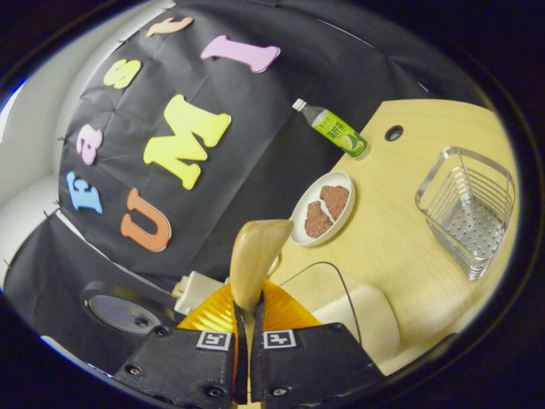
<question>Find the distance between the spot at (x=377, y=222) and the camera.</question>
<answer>about 27.0 centimetres</answer>
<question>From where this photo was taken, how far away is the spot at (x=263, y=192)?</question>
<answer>about 67.4 centimetres</answer>
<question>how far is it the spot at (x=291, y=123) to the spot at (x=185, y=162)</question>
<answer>about 43.2 centimetres</answer>
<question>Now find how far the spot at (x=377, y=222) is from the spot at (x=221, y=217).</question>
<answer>about 58.2 centimetres</answer>
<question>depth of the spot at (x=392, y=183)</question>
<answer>about 27.9 centimetres</answer>
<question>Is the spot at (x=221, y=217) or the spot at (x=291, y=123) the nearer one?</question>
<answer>the spot at (x=291, y=123)</answer>
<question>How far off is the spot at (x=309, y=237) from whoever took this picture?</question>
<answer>about 40.0 centimetres</answer>
